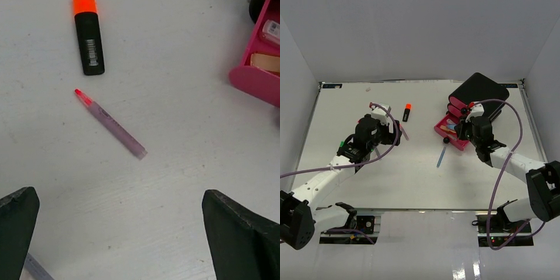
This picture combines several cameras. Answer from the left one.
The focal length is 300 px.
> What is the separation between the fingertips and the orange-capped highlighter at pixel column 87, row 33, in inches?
10.0
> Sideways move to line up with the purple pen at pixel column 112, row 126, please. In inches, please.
left: 0.6
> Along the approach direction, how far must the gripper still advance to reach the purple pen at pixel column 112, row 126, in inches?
6.1
